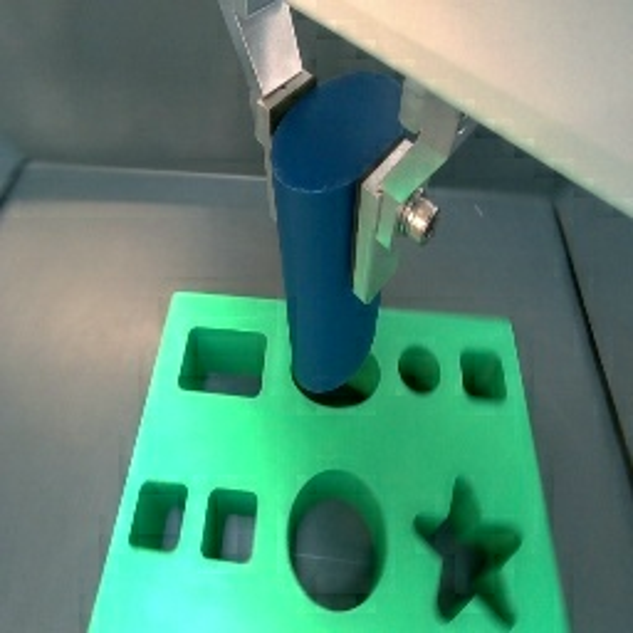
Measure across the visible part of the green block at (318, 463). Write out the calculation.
Physical size: about 22.9 cm
Edge pixels: (132, 463), (535, 463)
Size in the image = 535 - 132 = 403 px
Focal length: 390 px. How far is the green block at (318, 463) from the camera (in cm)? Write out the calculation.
Distance from the camera = focal length * physical size / size in the image = 390 * 22.9 / 403 = 22.2 cm
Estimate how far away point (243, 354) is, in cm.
27.3
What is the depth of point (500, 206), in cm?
37.0
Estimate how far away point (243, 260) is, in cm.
34.2
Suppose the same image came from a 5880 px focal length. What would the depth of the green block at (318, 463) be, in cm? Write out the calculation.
Distance from the camera = focal length * physical size / size in the image = 5880 * 22.9 / 403 = 334.1 cm
